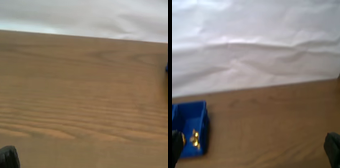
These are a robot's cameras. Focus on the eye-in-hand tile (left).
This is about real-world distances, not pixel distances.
Question: distance between point <10, 128> and point <49, 165>?
Answer: 8.9 centimeters

Question: how far apart point <53, 25> and point <24, 43>
Answer: 9.3 centimeters

Question: What distance is point <53, 25> from the camera at?
Answer: 62.5 centimeters

Question: From point <32, 57>, how far is point <130, 65>?
Answer: 21.2 centimeters

Question: Are the camera and point <24, 43> more than 30 centimeters apart? True or false?
Answer: true

Question: Camera distance of point <118, 93>?
Answer: 41.8 centimeters

Question: In this image, is point <10, 128> over 80 centimeters away from the camera? True or false?
Answer: false

